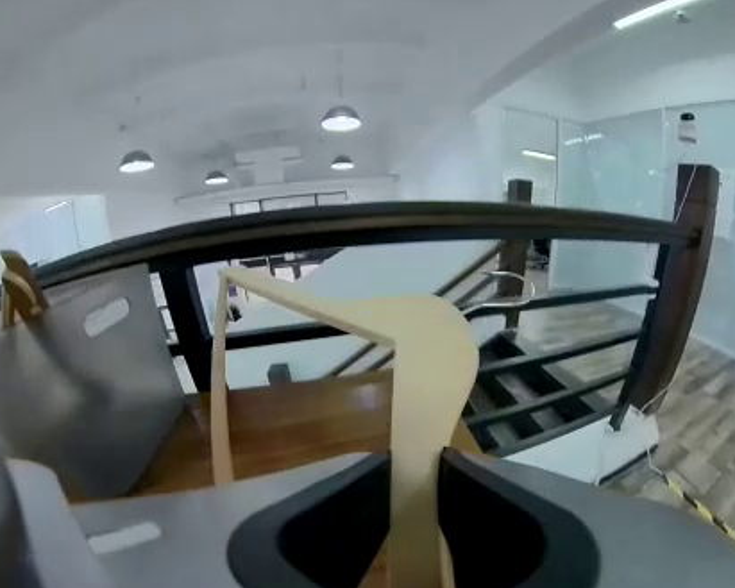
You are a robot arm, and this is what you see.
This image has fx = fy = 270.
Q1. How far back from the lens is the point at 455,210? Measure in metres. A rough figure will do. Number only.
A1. 0.49

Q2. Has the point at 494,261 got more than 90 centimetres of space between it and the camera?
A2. Yes

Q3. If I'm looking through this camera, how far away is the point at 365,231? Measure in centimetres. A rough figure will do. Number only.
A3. 49

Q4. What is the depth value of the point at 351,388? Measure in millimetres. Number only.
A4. 441

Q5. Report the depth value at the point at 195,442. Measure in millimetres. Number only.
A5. 340

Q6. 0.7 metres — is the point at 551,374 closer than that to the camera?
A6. No

